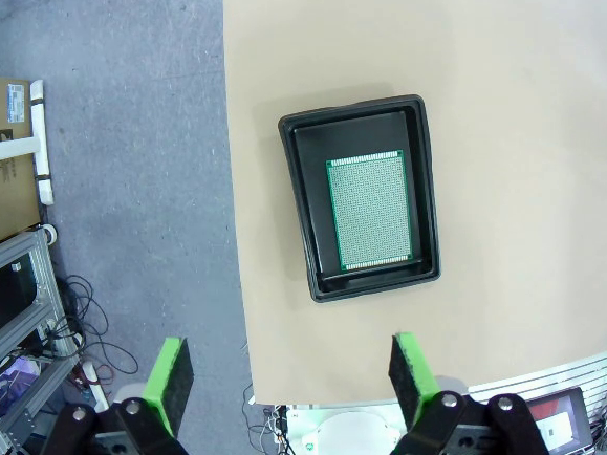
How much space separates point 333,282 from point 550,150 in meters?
0.30

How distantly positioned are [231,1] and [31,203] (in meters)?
1.33

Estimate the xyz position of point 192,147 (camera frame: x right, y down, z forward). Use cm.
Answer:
(-38.1, -27.6, 123.9)

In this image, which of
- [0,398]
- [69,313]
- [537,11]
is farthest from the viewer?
[69,313]

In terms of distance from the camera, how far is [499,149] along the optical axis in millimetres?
373

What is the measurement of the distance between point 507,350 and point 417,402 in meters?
0.44

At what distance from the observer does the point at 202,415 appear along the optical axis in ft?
5.19

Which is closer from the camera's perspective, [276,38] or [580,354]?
[276,38]

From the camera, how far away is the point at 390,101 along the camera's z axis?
1.083ft

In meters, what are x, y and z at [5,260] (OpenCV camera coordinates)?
(-1.006, 0.113, 0.991)

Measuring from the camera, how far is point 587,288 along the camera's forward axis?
0.43m

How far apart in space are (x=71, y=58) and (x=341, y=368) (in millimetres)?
1398

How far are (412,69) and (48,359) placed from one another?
1.66 metres

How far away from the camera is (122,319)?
143.0 cm

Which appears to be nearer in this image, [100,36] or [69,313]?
[100,36]

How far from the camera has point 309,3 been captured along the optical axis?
1.084 feet

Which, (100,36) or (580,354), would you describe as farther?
(100,36)

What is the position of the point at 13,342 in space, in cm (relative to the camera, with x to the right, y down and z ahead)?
(-99.0, 39.6, 97.4)

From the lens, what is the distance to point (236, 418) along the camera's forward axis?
5.196ft

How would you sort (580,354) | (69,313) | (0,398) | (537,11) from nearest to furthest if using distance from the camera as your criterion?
(537,11) < (580,354) < (0,398) < (69,313)

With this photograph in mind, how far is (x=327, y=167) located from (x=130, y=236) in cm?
117.3

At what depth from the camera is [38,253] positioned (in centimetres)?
117.6

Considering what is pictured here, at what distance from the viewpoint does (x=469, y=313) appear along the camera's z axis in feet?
1.41
